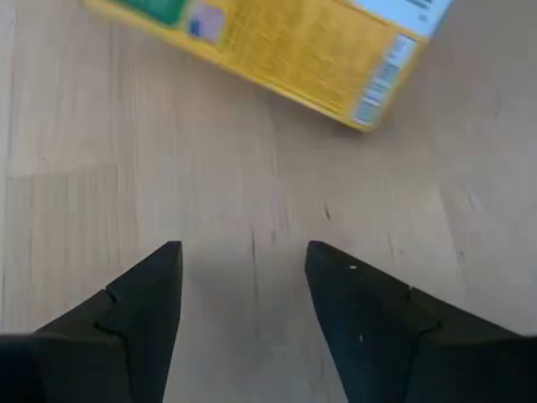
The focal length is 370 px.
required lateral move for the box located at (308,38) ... right
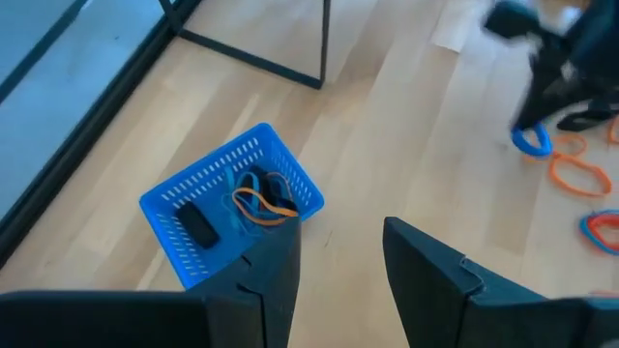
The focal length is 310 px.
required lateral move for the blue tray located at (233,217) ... left
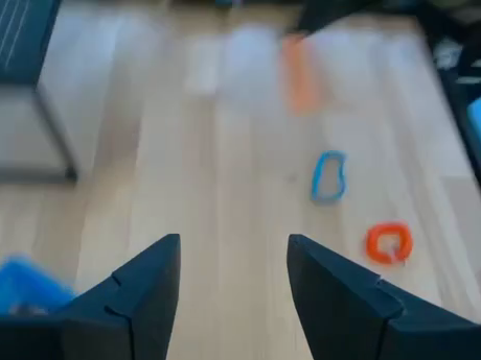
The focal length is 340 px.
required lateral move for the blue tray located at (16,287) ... left
